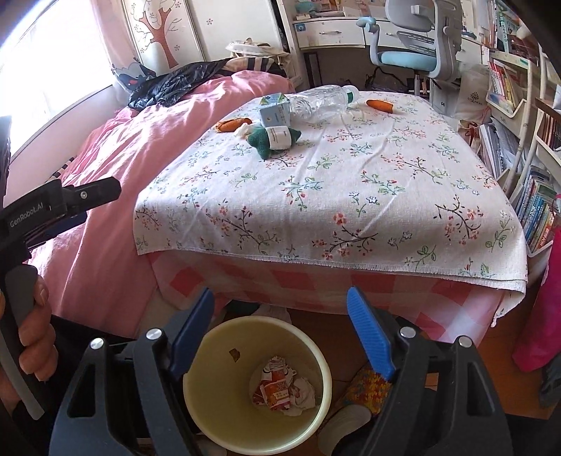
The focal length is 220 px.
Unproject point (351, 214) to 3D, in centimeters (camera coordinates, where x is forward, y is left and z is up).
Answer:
(17.7, -6.0, 1.8)

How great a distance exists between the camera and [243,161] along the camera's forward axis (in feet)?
0.917

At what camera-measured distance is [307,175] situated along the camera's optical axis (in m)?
0.223

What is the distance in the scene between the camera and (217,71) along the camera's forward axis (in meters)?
0.727

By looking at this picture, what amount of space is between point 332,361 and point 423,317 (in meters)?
0.272

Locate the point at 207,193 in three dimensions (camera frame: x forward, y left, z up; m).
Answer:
(0.235, 0.084, 0.049)

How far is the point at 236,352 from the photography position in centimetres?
36.6

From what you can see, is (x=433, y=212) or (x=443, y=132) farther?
(x=443, y=132)

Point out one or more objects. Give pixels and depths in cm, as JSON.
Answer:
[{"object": "bin", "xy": [210, 414], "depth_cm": 25.6}]

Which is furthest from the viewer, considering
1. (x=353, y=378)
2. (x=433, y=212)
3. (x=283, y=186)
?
(x=353, y=378)

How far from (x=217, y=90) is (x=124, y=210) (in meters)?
0.571

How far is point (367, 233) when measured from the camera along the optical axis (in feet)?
0.582

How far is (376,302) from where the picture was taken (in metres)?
0.287

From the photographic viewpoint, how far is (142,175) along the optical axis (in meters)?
0.314

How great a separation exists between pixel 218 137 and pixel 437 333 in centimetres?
52.4

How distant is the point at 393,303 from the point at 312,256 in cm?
16.5

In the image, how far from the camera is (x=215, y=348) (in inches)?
12.43

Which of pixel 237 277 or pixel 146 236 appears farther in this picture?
pixel 237 277
